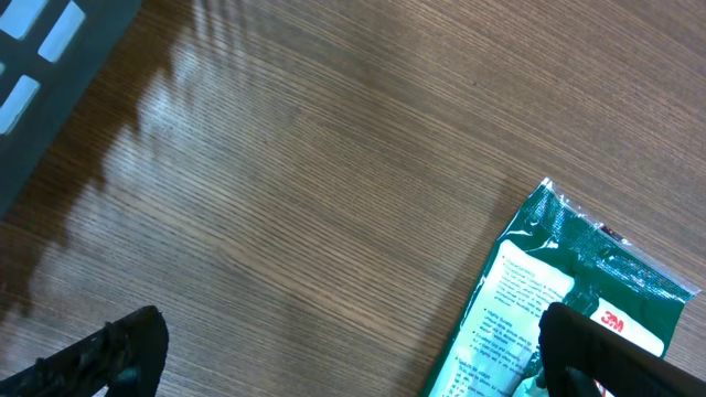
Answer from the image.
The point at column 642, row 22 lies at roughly 25.7 cm from the camera.
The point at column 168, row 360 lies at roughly 19.6 cm from the camera.
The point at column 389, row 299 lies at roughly 21.7 cm from the camera.
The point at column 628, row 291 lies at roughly 22.7 cm from the camera.
